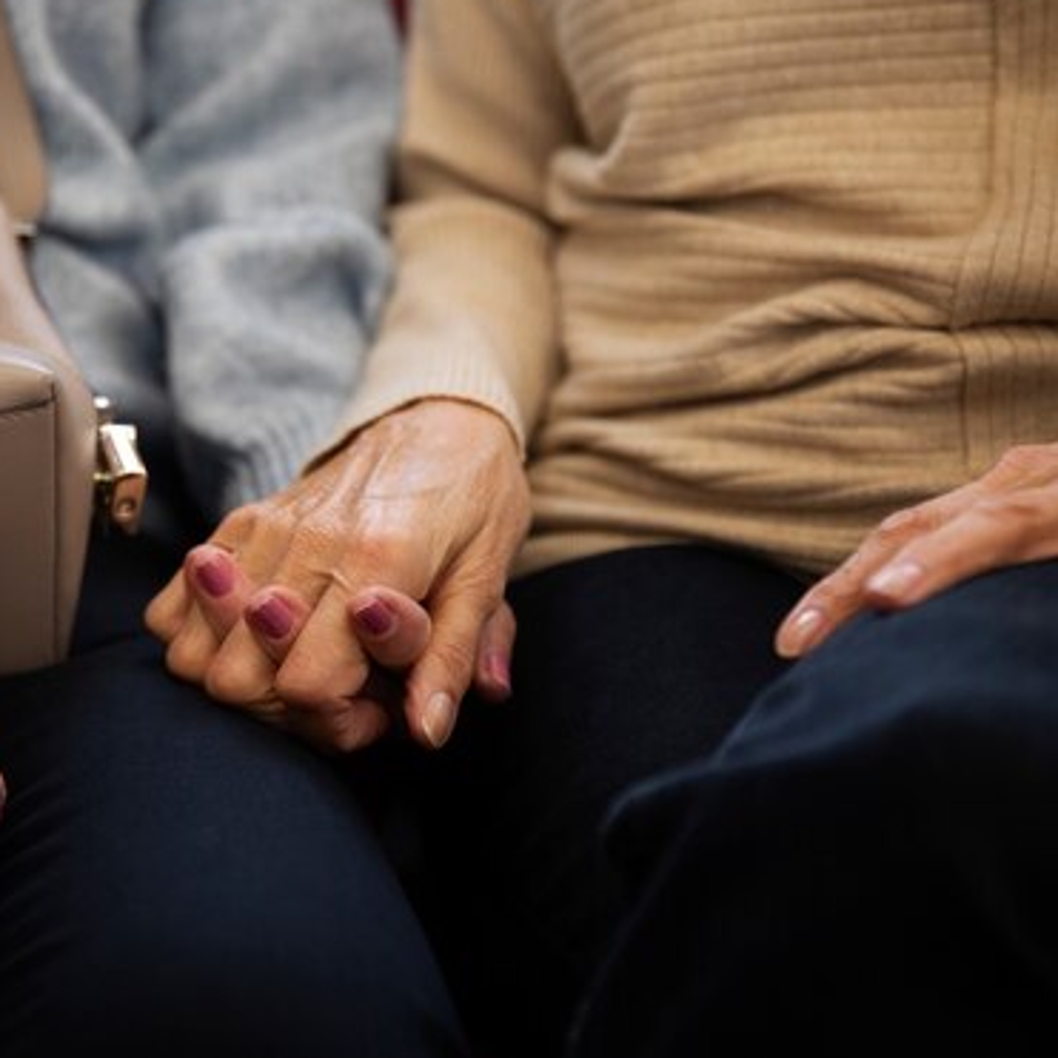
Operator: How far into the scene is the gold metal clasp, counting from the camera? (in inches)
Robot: 28.4
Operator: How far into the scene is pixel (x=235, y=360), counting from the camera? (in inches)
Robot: 33.1
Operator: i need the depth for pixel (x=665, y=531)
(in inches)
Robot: 31.4
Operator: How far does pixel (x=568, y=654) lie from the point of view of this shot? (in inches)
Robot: 30.0
